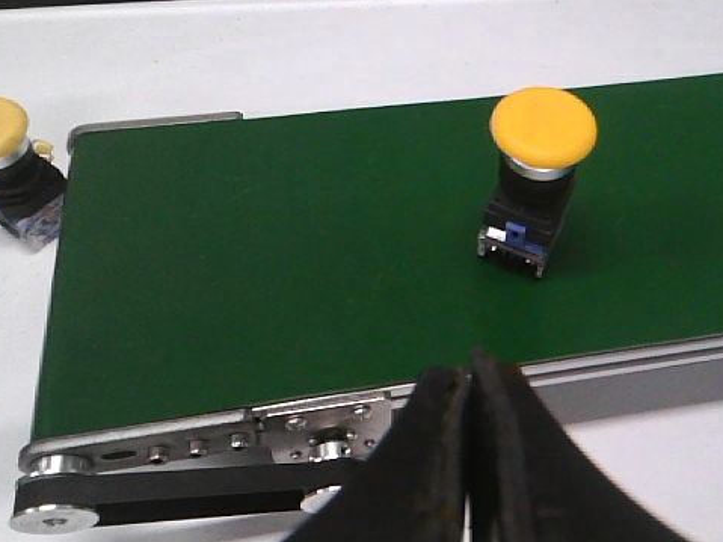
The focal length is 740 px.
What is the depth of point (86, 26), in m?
0.492
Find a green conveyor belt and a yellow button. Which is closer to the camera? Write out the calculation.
Green conveyor belt: at (255, 261), depth ≈ 31.3 cm
Yellow button: at (544, 126), depth ≈ 25.6 cm
Compare the depths: 25.6 < 31.3
Closer: yellow button
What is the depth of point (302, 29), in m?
0.503
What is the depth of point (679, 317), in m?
0.309
